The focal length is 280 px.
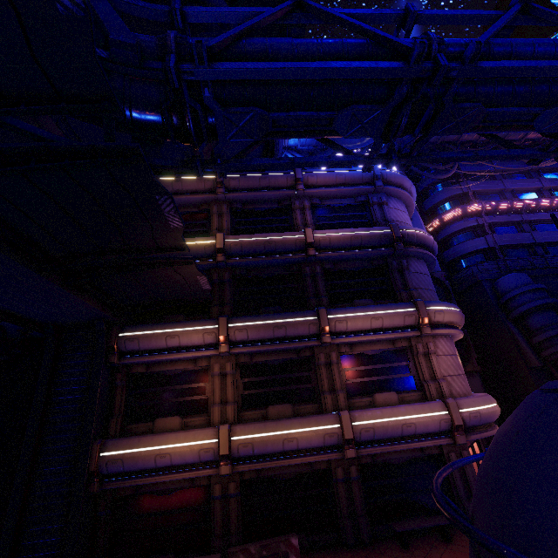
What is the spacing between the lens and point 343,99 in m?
6.41

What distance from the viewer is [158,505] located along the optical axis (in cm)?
1130

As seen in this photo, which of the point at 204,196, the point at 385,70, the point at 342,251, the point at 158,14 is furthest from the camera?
the point at 204,196

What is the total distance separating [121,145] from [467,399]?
15.8 m

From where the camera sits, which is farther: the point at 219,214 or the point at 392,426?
the point at 219,214

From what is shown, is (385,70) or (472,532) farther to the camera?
(385,70)

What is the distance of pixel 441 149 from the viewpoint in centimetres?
3481

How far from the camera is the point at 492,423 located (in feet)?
43.7

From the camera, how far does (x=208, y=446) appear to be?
11.1 meters

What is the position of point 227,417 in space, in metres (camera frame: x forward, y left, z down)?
(12.20, 2.23, 6.04)

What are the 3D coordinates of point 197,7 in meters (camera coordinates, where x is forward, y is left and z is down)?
(5.74, 1.68, -5.59)

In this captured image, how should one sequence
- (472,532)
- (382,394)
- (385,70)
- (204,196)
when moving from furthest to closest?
(204,196) → (382,394) → (385,70) → (472,532)

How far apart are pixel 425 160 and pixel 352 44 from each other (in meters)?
3.50

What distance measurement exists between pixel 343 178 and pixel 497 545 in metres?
17.4

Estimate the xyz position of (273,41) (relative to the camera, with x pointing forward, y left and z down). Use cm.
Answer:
(528, 11, -450)

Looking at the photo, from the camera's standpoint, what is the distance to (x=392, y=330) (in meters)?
14.0

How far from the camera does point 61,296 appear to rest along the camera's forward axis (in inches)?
383

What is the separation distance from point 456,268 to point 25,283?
37.4m

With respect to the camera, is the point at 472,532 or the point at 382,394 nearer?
the point at 472,532

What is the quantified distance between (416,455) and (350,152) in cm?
1294

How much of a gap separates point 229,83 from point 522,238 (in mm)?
37198

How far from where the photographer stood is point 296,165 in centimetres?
713

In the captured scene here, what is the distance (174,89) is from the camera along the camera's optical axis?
597 centimetres
